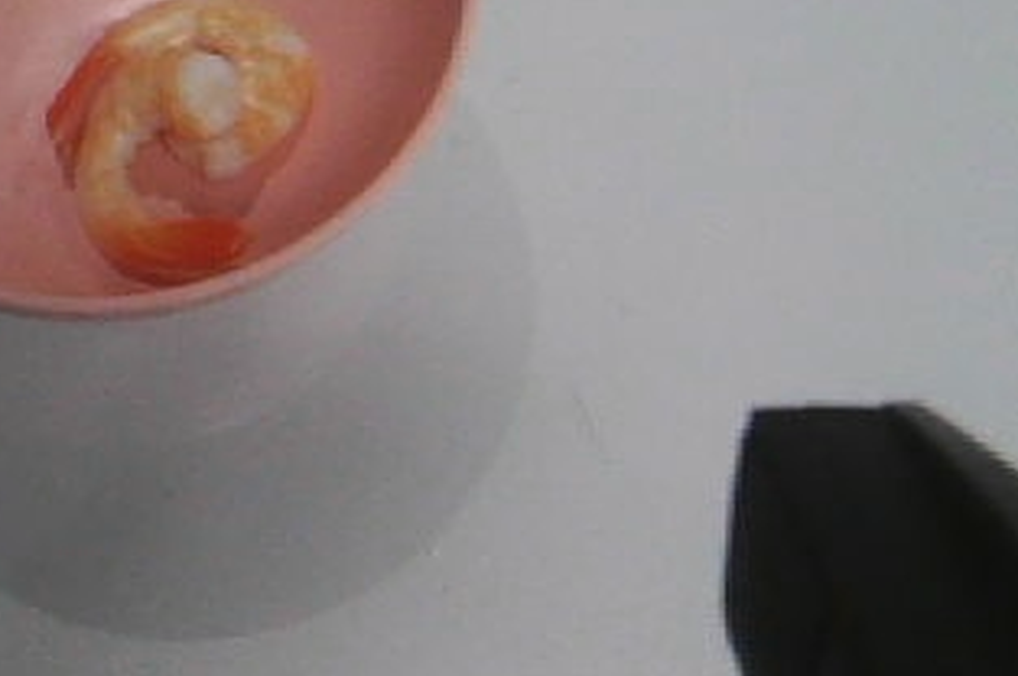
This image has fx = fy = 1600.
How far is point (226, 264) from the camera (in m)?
0.291
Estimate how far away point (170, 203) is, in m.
0.311
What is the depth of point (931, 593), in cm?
9.2
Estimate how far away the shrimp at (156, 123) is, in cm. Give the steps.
Real span: about 4.3 cm
Edge pixels: (66, 84), (254, 166)
Apparent span = sqrt((254 - 66)^2 + (166 - 84)^2) = 205 px
Distance = focal length * real span / apparent span = 1600 * 4.3 / 205 = 33.6 cm
